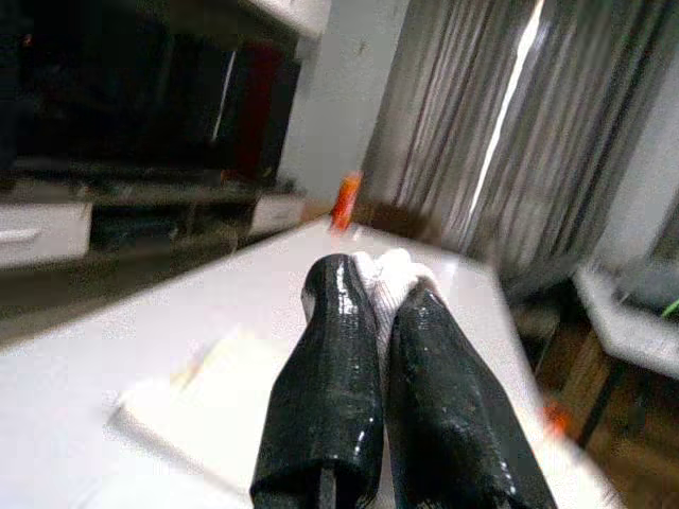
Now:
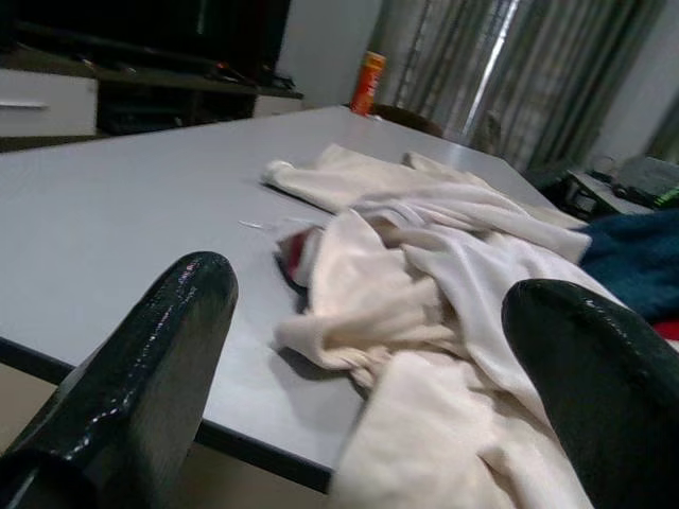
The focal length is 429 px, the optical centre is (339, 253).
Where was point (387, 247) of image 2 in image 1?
out of view
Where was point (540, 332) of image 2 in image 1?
on the gripper
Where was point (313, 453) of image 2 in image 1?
out of view
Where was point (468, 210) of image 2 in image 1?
out of view
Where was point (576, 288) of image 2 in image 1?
on the gripper
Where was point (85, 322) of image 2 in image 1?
out of view
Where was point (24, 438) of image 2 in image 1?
on the gripper
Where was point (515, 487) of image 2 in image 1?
out of view
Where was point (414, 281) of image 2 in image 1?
out of view
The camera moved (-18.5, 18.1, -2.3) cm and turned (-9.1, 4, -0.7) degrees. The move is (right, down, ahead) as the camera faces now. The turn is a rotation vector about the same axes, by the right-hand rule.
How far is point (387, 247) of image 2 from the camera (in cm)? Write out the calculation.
In image 1: out of view, so can't triangulate
Estimated depth ≈ 31.2 cm
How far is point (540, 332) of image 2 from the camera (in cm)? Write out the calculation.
In image 1: it moves with the camera, so can't triangulate
Estimated depth ≈ 9.0 cm
